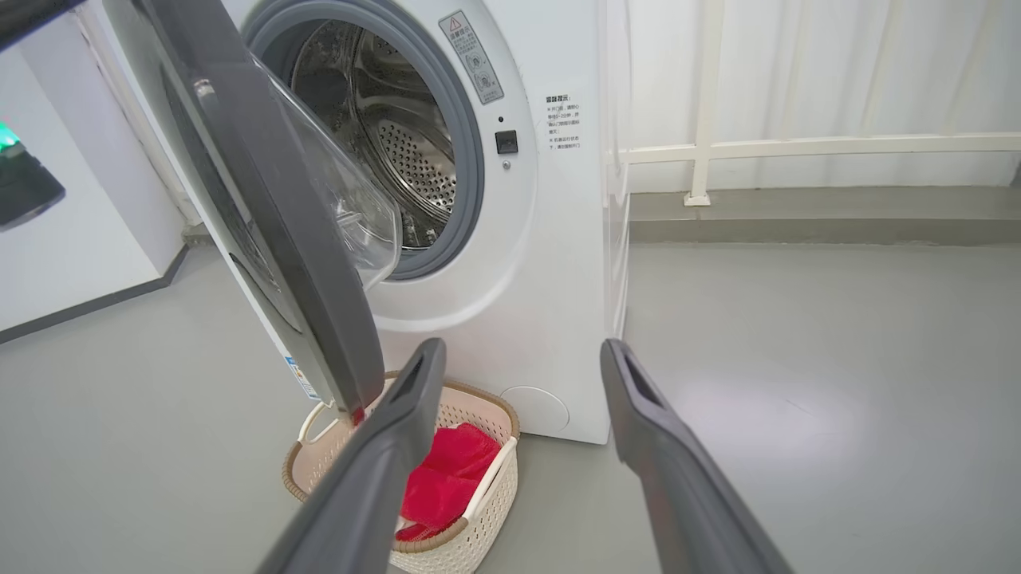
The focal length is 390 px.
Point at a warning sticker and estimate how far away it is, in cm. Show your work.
Location: (561, 106)
Opposite edges: (563, 93), (563, 149)
Apparent size = 149 - 93 = 56 px
Real size ≈ 4.7 cm
Distance from the camera = focal length × real size / apparent size = 390 × 4.7 / 56 = 32.7 cm
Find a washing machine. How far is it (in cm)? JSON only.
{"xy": [463, 92], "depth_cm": 38.4}
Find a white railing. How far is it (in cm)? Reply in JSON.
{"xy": [707, 150], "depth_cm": 105.8}
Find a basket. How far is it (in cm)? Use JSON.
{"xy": [451, 552], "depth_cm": 38.1}
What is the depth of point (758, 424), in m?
0.571
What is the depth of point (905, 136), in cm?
92.7
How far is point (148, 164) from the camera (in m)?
1.583
